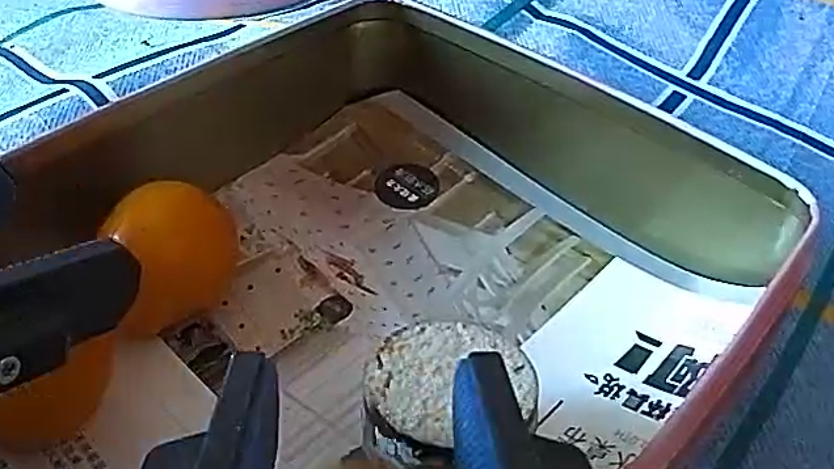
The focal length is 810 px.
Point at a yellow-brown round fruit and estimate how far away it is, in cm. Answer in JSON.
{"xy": [177, 232], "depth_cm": 18.4}
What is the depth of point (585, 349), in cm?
18.8
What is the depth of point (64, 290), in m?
0.133
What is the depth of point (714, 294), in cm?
19.3
